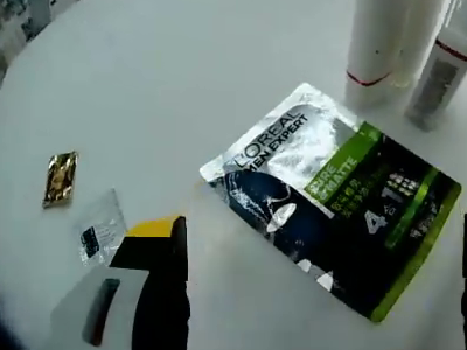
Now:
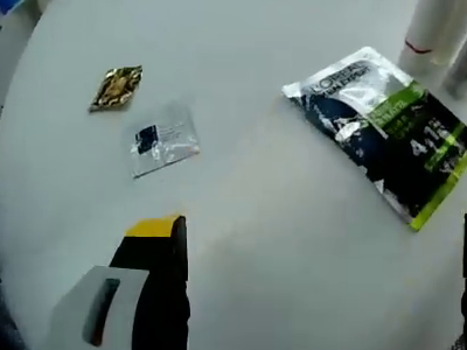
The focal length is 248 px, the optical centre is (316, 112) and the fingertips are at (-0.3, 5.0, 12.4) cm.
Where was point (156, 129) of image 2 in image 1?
[94, 231]
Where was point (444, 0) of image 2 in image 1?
[388, 9]
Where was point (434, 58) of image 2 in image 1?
[394, 80]
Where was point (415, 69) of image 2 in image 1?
[366, 103]
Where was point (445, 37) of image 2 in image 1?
[400, 55]
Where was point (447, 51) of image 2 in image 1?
[408, 69]
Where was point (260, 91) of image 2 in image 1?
[186, 168]
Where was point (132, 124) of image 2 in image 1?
[77, 222]
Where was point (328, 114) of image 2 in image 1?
[257, 197]
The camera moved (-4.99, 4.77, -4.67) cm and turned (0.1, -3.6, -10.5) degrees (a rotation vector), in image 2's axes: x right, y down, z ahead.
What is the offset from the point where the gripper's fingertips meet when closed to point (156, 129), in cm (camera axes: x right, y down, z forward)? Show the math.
In image 1: (94, 231)
Lens distortion: too large to triangulate
Depth by eye ≈ 18.0 cm
Right of the camera ≈ -13.8 cm
Down from the camera ≈ 1.4 cm
From the fingertips = (right, down, depth) - fingertips = (-13.8, 1.4, 18.0) - (-0.3, 5.0, 12.4) = (-13.5, -3.6, 5.6) cm
Between the fingers? no
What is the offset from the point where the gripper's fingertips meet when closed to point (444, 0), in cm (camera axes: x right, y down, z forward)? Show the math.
In image 1: (388, 9)
Lens distortion: too large to triangulate
Depth by eye ≈ 17.8 cm
Right of the camera ≈ 11.1 cm
Down from the camera ≈ -9.7 cm
From the fingertips = (right, down, depth) - fingertips = (11.1, -9.7, 17.8) - (-0.3, 5.0, 12.4) = (11.4, -14.7, 5.4) cm
Between the fingers? no
